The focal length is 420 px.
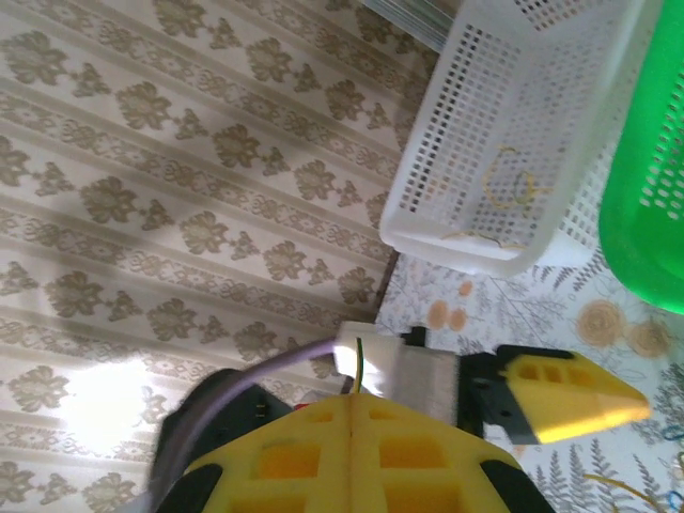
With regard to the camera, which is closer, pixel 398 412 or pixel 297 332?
pixel 398 412

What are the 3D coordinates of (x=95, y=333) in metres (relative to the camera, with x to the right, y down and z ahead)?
(-0.360, 0.112, 0.597)

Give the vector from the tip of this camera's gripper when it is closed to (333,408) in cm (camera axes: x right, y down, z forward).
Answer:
(-0.3, -0.6, -1.2)

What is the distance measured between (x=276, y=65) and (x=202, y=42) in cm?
11.0

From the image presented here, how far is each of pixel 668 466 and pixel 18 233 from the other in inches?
28.51

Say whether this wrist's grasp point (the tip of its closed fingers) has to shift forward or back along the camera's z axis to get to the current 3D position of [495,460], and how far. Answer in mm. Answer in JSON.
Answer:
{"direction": "back", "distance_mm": 30}

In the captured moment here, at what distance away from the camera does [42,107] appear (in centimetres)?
54.0

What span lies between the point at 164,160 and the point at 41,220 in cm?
17.8

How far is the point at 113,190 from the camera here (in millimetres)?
582

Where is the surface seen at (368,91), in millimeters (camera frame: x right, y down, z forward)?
(39, -277, 699)

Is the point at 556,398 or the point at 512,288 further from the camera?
the point at 512,288

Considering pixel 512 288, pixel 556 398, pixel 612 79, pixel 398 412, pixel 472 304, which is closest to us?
pixel 398 412

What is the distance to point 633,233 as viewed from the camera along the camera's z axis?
0.257 metres

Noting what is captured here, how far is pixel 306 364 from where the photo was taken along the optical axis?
720 millimetres

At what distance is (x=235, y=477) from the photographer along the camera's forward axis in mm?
60

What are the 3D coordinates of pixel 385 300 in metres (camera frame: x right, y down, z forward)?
(0.064, 0.071, 0.667)

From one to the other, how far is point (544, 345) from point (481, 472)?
1.215ft

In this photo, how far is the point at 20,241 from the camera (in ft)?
1.803

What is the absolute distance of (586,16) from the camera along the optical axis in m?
0.458

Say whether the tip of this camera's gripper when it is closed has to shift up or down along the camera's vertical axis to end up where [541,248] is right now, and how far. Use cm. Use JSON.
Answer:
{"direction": "up", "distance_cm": 4.1}

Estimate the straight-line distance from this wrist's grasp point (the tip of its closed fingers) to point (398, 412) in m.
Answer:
0.017

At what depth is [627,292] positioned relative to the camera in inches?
13.21

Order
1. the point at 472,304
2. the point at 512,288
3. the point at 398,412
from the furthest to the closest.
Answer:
the point at 472,304, the point at 512,288, the point at 398,412

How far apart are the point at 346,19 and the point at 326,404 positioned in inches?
28.21

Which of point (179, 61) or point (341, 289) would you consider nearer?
point (179, 61)

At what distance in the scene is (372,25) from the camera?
687 mm

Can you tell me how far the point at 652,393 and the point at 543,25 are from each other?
43.3cm
